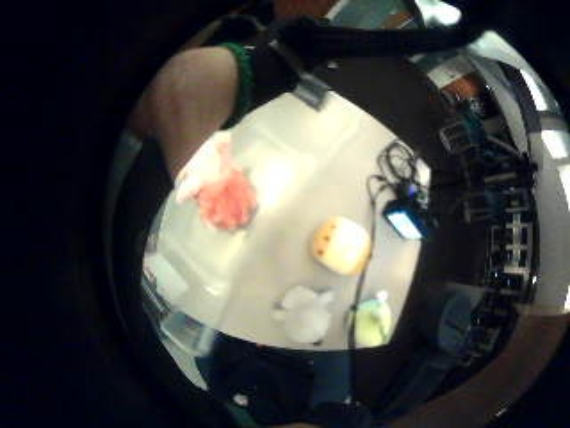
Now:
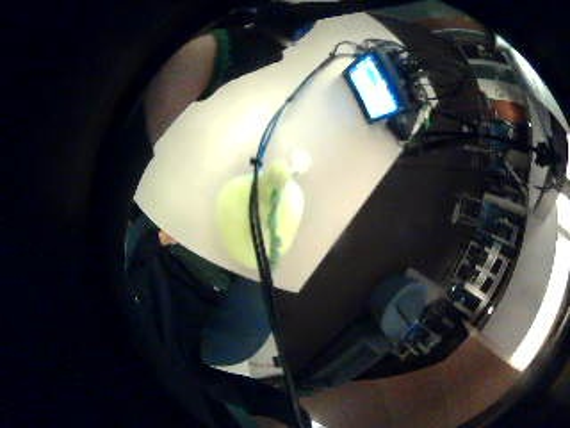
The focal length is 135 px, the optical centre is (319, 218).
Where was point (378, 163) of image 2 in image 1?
[410, 257]
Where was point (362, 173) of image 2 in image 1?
[403, 270]
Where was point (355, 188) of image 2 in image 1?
[400, 279]
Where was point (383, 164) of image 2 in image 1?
[413, 255]
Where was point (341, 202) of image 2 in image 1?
[394, 291]
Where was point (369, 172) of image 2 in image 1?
[406, 266]
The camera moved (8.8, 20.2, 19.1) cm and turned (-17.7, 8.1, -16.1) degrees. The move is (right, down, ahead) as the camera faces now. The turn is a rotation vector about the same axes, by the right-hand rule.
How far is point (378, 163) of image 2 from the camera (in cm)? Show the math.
Match in image 1: (410, 257)
Lens distortion: too large to triangulate
Depth by eye ≈ 28.2 cm
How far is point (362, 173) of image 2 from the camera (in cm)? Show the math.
Match in image 1: (403, 270)
Lens distortion: too large to triangulate
Depth by eye ≈ 27.5 cm
